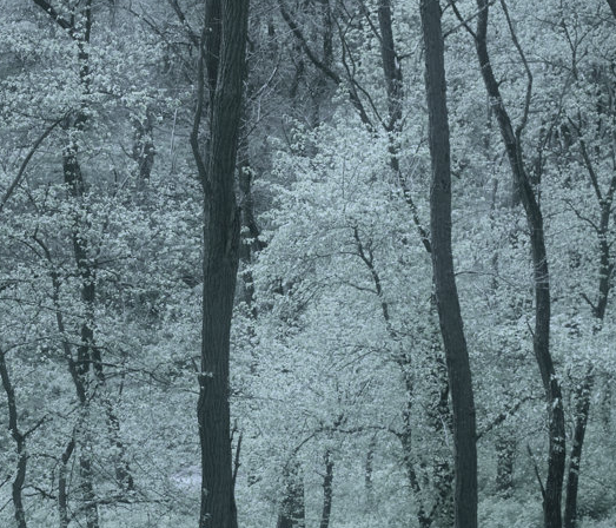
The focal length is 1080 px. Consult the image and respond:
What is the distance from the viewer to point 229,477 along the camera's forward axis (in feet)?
38.7

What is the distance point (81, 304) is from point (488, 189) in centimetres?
917

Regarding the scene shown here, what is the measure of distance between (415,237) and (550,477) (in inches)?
162

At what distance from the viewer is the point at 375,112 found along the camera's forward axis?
19.6 metres

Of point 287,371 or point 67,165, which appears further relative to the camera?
point 287,371

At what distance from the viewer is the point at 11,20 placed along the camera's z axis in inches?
654

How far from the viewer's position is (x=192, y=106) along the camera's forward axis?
18373mm

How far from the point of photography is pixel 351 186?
57.1 feet

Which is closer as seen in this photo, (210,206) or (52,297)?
(210,206)

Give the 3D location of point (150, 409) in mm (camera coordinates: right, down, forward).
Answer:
(-2300, 2120, 15592)

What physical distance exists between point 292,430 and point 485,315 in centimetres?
369

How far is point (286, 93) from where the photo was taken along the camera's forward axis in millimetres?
27700

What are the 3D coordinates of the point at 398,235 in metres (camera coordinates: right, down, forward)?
(1.43, -0.45, 17.03)

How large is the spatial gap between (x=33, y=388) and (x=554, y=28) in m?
9.90

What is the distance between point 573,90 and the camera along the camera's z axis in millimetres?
18453

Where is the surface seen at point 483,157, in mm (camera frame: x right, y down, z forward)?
(3629, -2205, 22463)

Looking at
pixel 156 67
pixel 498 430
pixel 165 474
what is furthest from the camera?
pixel 156 67

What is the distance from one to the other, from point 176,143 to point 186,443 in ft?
27.6

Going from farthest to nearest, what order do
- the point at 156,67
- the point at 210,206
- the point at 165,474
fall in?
the point at 156,67 → the point at 165,474 → the point at 210,206

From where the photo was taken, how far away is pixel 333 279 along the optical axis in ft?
57.5

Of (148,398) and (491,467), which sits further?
(491,467)

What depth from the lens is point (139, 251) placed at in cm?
1638

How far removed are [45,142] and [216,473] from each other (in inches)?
251
